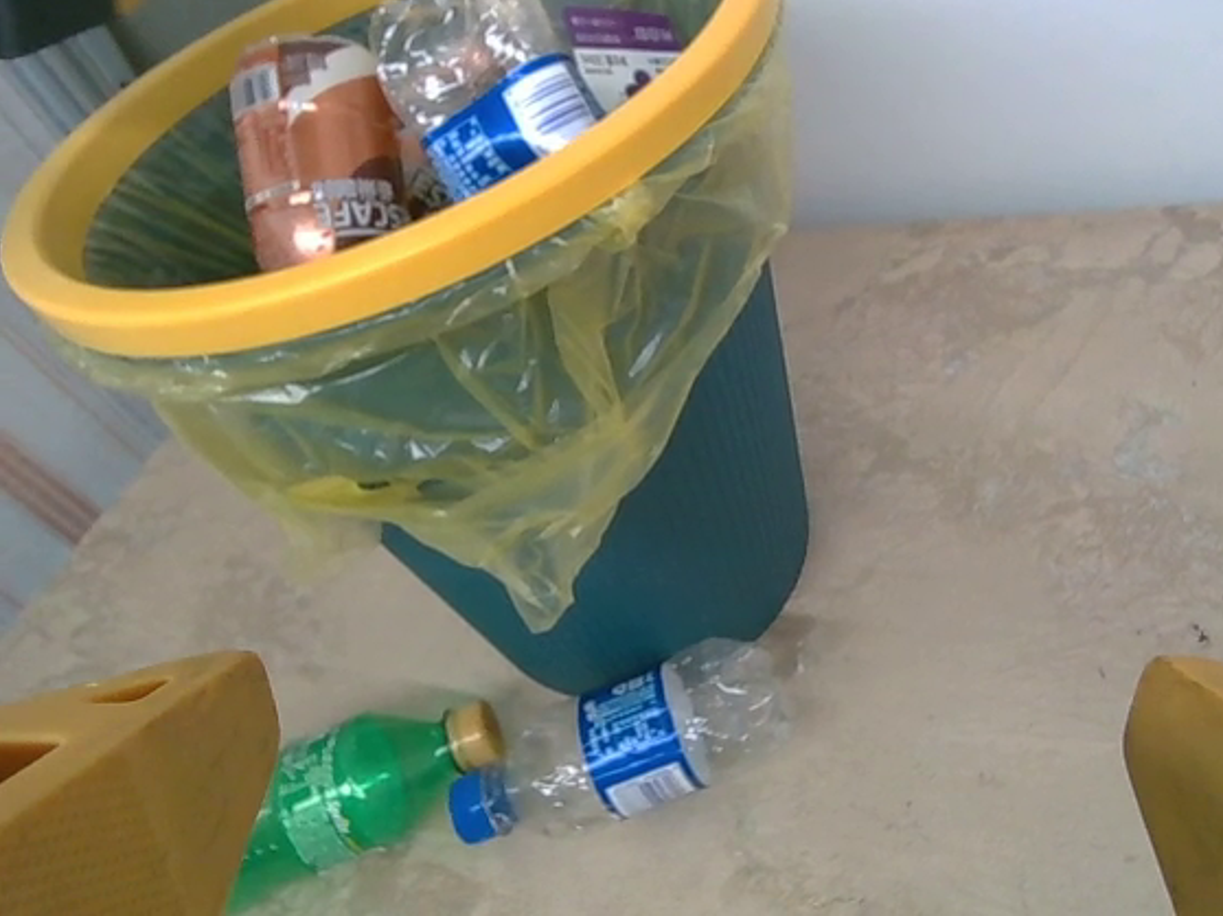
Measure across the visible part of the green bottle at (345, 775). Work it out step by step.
Physical size ≈ 5.6 cm
Opposite edges: (327, 733), (378, 847)
Apparent size = √((378 − 327)² + (847 − 733)²) = 125 px
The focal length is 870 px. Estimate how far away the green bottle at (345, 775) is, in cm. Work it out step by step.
Depth = focal length × physical size ÷ apparent size = 870 × 5.6 ÷ 125 = 39.0 cm
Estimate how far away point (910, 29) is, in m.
0.567
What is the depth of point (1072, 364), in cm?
51.5
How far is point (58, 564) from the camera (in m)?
0.700
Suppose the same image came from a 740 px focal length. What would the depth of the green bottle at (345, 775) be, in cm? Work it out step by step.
Depth = focal length × physical size ÷ apparent size = 740 × 5.6 ÷ 125 = 33.2 cm
